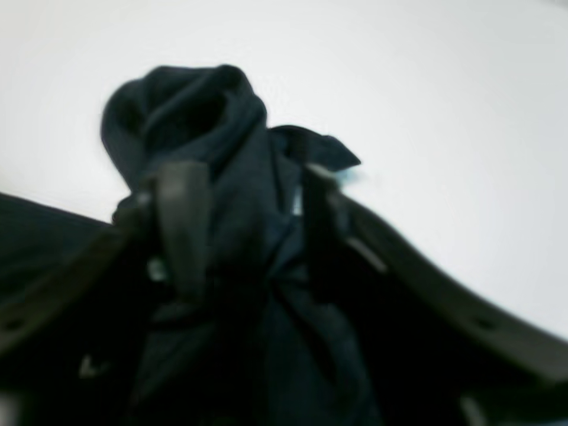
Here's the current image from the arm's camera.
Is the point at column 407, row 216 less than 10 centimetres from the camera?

No.

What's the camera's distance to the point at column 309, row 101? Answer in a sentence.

The range from the camera to the point at column 309, row 101 is 20.6 centimetres.

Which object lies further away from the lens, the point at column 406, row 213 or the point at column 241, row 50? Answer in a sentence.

Comparing the point at column 406, row 213 with the point at column 241, row 50, the object at greater depth is the point at column 241, row 50.

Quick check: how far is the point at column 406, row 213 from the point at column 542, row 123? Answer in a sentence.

distance from the point at column 406, row 213 to the point at column 542, row 123 is roughly 10.5 centimetres

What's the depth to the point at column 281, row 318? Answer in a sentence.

From the lens, the point at column 281, row 318 is about 12.8 centimetres away.

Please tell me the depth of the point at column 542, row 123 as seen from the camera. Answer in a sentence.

The image puts the point at column 542, row 123 at a depth of 20.1 centimetres.

